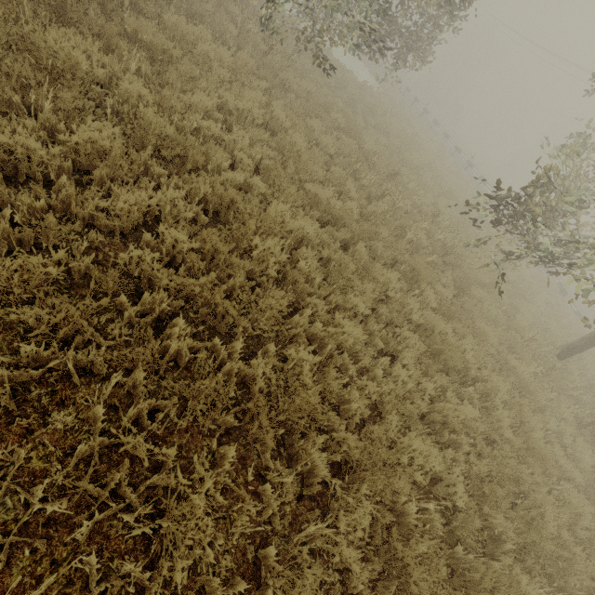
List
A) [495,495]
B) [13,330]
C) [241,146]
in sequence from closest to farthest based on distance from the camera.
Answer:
[13,330] → [495,495] → [241,146]

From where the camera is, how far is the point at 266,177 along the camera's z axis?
5.76m

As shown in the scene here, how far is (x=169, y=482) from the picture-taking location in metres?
2.30

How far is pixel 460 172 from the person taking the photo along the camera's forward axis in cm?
2217

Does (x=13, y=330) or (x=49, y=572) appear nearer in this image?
(x=49, y=572)

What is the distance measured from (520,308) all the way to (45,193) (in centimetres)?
1342

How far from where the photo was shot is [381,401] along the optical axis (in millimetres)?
4273

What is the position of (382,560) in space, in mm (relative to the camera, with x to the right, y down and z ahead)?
(886, 2735, 3098)

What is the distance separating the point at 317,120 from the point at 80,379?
9.03 meters

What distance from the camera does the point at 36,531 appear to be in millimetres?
2000

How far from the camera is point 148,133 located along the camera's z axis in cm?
434

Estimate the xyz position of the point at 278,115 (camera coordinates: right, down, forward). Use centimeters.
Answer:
(-49, -470, 769)

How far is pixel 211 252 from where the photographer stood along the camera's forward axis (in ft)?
12.1

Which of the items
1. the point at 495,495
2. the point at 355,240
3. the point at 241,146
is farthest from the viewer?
the point at 355,240

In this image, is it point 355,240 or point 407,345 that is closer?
point 407,345

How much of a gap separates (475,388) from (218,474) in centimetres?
559

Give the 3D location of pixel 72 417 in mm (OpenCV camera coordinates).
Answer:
(-1826, 979, 2420)

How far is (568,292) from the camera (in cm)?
2053

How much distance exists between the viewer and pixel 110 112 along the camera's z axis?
175 inches

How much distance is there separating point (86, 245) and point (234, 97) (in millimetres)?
5435

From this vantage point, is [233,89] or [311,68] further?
[311,68]

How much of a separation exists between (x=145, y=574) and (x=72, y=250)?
2.96m

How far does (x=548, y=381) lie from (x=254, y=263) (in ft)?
29.6
